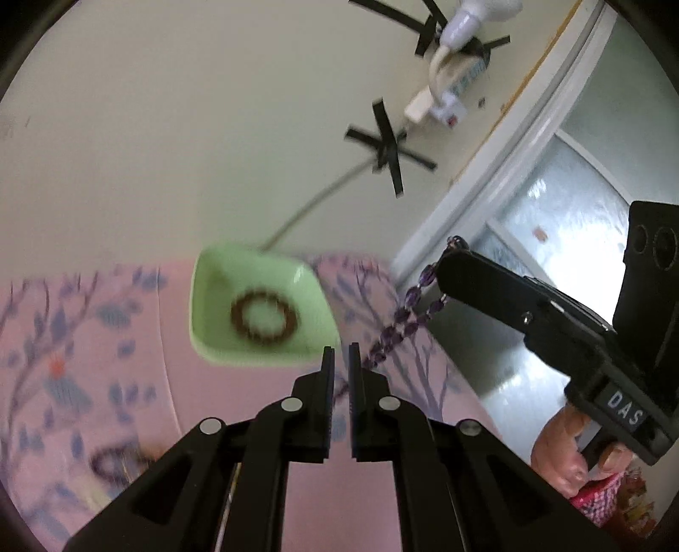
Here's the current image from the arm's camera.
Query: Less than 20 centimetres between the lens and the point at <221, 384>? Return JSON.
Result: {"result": false}
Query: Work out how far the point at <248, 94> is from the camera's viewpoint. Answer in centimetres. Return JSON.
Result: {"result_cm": 19.7}
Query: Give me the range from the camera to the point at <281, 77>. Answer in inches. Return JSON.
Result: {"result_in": 7.8}
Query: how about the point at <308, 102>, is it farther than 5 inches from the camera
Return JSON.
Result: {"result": true}
